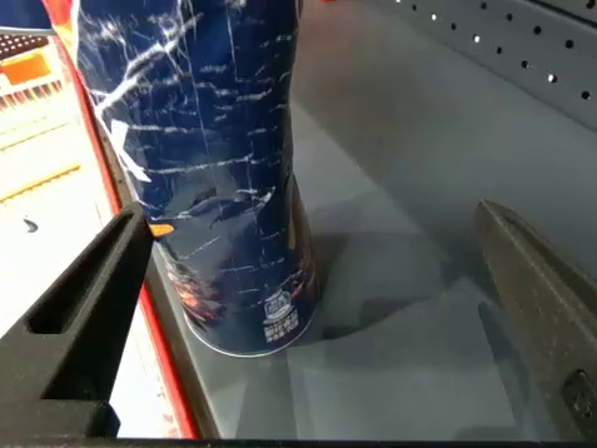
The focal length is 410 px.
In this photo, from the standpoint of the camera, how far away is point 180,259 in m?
0.137

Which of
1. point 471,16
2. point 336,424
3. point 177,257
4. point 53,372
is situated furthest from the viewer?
point 471,16

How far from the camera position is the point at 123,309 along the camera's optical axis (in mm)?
96

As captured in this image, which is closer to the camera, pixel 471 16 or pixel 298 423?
pixel 298 423

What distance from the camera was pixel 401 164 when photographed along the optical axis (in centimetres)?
28.2

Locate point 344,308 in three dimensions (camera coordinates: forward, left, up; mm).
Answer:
(212, -24, -44)

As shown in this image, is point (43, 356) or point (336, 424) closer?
point (43, 356)

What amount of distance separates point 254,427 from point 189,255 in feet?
0.292

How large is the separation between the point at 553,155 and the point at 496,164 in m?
0.040

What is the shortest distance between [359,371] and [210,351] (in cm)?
7.3

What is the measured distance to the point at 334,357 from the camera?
0.639 ft

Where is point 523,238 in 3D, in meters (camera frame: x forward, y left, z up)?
(0.105, -0.057, -0.004)

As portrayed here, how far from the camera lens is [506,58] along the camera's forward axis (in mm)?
325

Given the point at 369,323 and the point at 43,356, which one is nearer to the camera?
the point at 43,356

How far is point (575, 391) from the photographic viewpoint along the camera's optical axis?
0.081 metres

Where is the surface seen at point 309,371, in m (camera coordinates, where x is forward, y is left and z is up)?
(0.191, -0.005, -0.069)

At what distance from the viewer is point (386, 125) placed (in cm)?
31.4

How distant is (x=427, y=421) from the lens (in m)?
0.174

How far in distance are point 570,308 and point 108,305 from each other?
0.096 metres

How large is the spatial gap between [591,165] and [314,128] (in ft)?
0.617

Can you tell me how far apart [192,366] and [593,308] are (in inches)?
6.64

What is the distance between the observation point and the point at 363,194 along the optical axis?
0.869 feet

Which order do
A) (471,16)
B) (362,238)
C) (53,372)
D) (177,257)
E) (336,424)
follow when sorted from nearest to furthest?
(53,372), (177,257), (336,424), (362,238), (471,16)
